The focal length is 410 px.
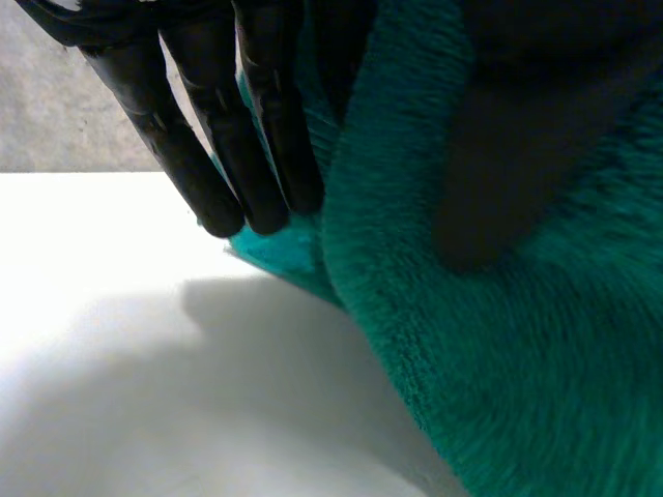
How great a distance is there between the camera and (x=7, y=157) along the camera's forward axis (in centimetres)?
49.0

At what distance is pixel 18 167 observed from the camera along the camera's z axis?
0.499m

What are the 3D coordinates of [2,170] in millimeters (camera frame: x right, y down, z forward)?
(-402, -100, 491)

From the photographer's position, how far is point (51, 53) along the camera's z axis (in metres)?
0.486

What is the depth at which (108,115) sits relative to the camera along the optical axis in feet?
1.790

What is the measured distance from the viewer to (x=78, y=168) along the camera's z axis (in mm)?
542

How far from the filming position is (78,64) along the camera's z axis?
50.6cm

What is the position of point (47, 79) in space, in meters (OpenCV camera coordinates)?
(-0.348, -0.211, 0.491)

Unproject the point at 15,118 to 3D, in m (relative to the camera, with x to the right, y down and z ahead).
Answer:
(-0.381, -0.160, 0.483)

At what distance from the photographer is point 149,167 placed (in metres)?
0.600

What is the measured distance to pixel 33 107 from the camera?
1.610ft

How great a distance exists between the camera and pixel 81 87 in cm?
51.6
